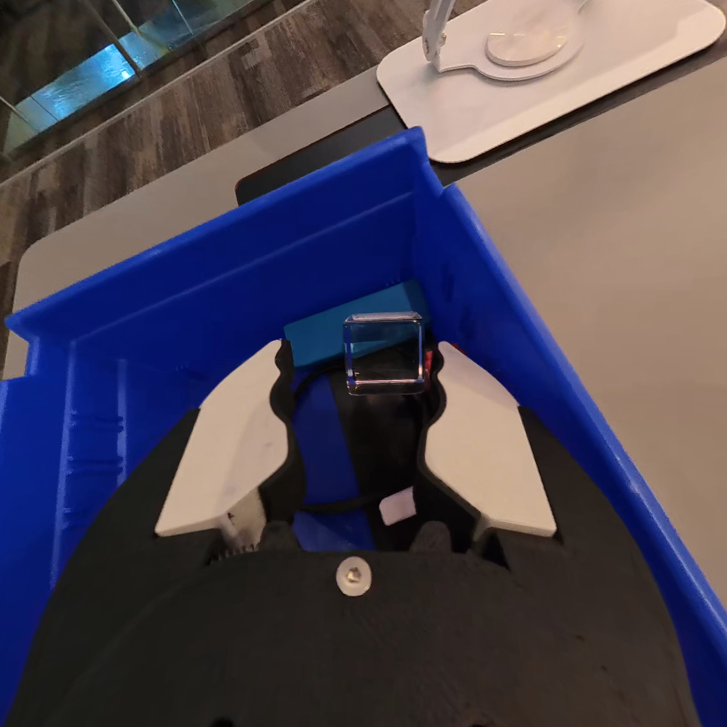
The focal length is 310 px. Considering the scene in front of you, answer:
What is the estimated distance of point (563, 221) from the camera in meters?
0.204

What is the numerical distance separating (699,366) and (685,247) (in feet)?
0.244

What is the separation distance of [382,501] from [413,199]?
6.09 inches

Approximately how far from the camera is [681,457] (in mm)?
151

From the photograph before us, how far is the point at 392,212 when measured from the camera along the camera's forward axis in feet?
0.495

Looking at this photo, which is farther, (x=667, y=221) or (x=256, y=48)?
(x=256, y=48)

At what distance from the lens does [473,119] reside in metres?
0.246

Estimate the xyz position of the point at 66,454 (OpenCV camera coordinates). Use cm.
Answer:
(-14.1, 4.3, 14.5)

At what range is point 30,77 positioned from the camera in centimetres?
259.0

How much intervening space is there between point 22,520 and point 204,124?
2196 millimetres

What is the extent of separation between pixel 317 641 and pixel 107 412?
0.185 metres

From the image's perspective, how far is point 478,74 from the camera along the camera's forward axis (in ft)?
0.851

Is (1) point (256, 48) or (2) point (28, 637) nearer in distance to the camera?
(2) point (28, 637)

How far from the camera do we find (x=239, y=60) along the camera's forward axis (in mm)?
1786

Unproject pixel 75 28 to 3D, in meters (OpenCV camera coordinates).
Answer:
(-2.525, -2.934, 2.675)

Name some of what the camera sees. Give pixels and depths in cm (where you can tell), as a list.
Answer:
- clear cube (383, 354)
- thin cable (333, 506)
- blue bin (197, 267): 14.9 cm
- teal block (318, 339): 19.3 cm
- grey table (609, 236): 19.4 cm

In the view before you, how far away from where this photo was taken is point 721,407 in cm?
15.3

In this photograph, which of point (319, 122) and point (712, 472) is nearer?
point (712, 472)
